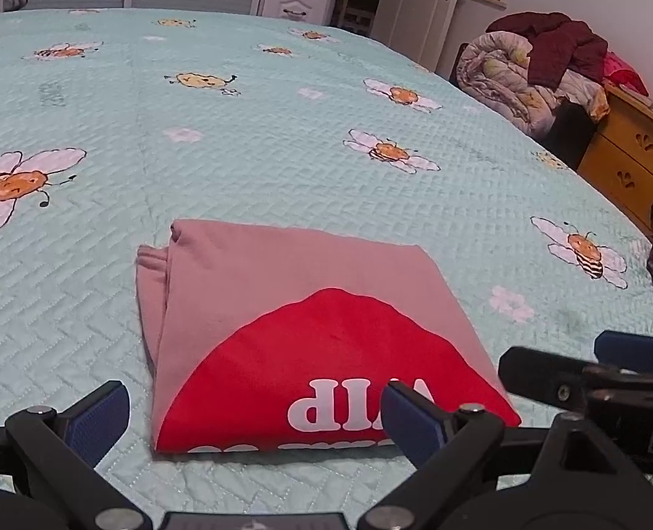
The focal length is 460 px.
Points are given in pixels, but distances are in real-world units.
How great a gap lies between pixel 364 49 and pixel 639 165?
98.9cm

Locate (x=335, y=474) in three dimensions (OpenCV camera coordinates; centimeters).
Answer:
(0.8, 12.1, 24.8)

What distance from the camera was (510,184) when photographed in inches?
28.48

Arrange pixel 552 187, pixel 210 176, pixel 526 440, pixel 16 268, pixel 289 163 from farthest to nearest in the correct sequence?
pixel 552 187, pixel 289 163, pixel 210 176, pixel 16 268, pixel 526 440

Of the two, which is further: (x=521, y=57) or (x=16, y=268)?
(x=521, y=57)

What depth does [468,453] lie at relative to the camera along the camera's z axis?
0.265ft

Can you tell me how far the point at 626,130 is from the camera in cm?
128.1

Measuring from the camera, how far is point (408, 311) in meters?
0.34

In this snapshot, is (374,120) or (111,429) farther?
(374,120)

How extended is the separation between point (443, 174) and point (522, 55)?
1223 millimetres

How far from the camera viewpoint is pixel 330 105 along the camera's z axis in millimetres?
794

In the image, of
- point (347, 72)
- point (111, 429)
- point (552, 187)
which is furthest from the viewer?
point (347, 72)

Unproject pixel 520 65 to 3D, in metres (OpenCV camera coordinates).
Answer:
(0.764, -0.747, 1.526)

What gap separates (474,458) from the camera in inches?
3.10

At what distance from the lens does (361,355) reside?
276mm

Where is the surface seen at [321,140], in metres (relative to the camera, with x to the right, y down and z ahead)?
(-0.004, -0.178, 0.646)

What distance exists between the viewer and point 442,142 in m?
0.79

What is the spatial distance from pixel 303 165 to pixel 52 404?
41.5cm

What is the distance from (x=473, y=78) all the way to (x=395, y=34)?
4.948ft

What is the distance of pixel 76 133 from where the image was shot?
493mm

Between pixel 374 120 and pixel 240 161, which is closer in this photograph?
pixel 240 161

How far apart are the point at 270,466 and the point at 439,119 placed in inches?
32.89

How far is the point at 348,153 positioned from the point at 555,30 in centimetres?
145.0
